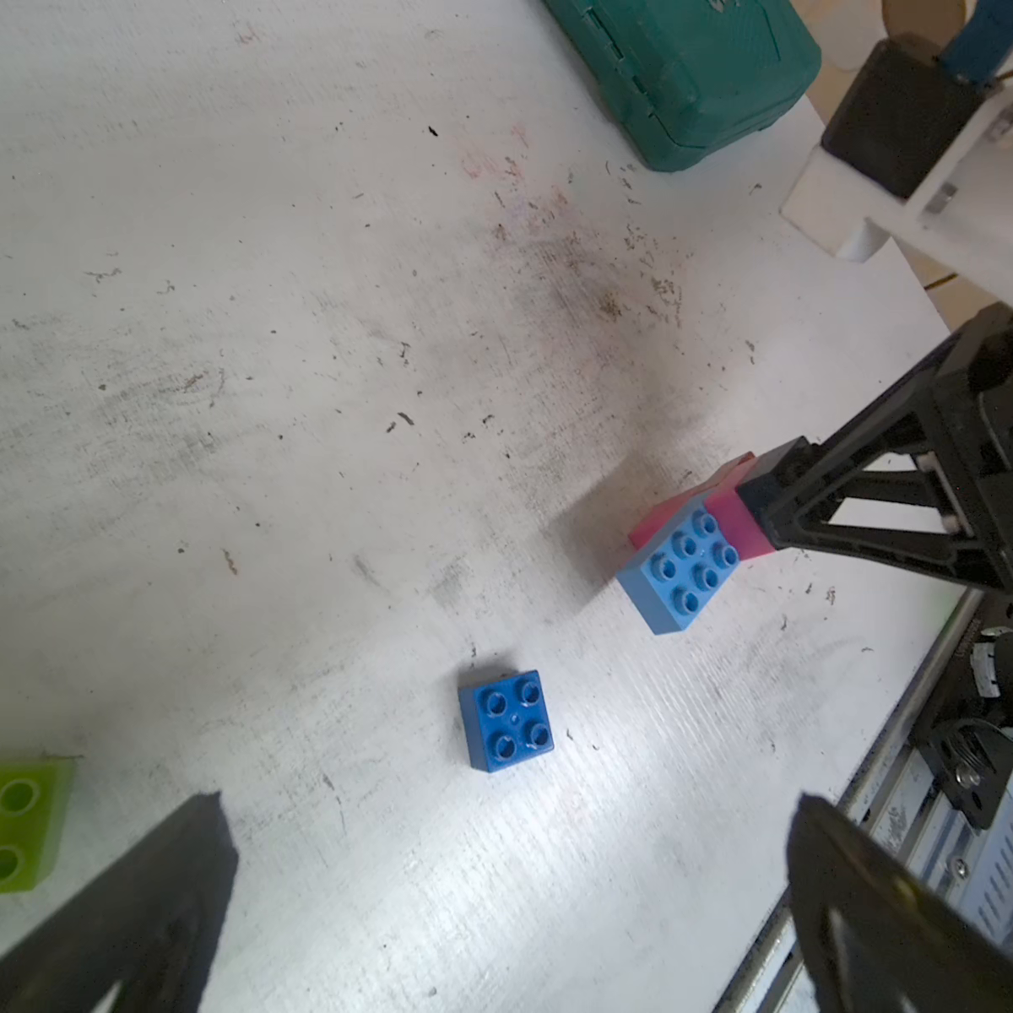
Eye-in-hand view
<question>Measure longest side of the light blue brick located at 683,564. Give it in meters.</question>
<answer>0.050m</answer>
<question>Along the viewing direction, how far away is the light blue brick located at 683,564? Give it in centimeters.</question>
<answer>24.4cm</answer>
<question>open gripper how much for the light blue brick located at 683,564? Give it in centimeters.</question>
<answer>3.5cm</answer>
